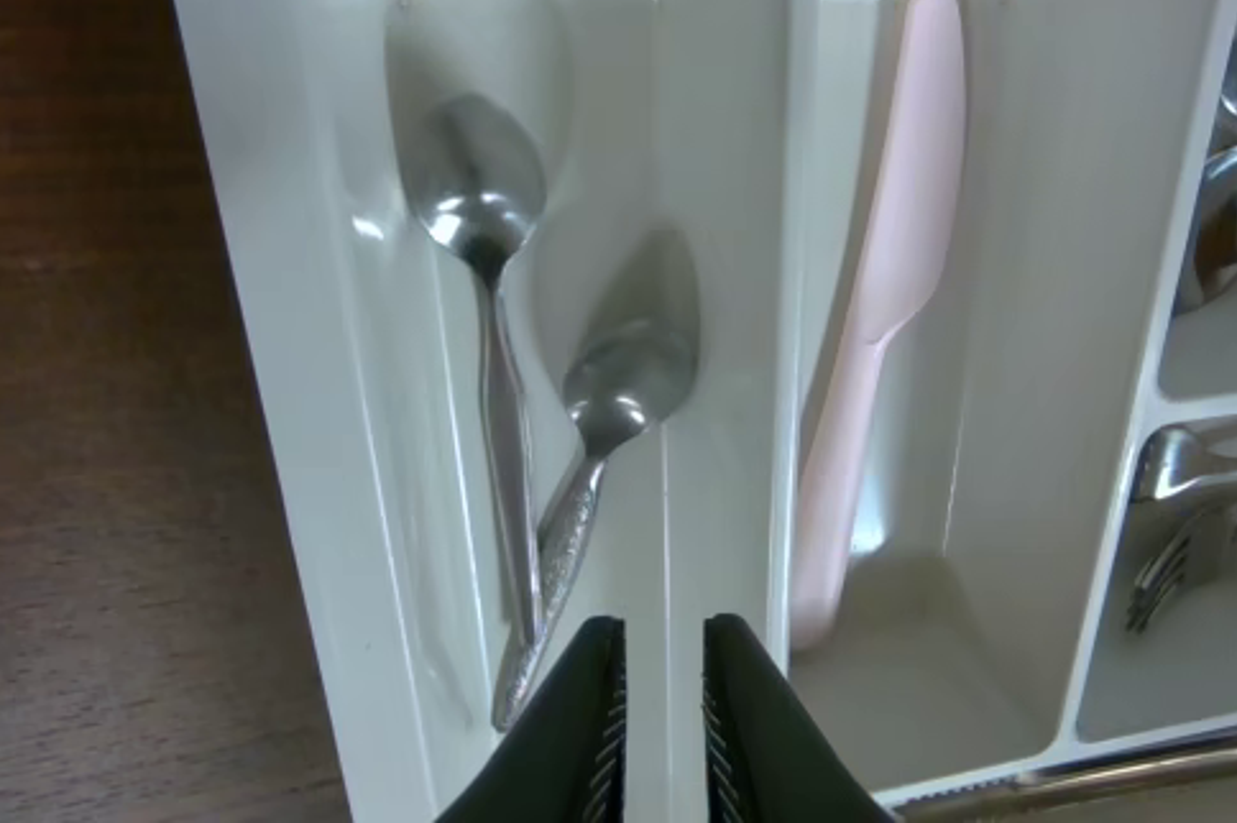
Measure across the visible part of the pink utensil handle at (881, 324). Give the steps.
Real span ≈ 17.2 cm
Edge pixels: (809, 648), (955, 0)
Span in pixels = sqrt((955 - 809)^2 + (648 - 0)^2) = 664 px
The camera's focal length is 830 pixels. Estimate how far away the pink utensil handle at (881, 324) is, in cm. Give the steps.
Depth = focal length * real span / span in pixels = 830 * 17.2 / 664 = 21.5 cm
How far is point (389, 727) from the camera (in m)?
0.166
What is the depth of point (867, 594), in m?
0.243
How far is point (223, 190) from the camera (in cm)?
12.6
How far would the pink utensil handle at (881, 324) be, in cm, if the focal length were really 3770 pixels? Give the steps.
Depth = focal length * real span / span in pixels = 3770 * 17.2 / 664 = 97.7 cm
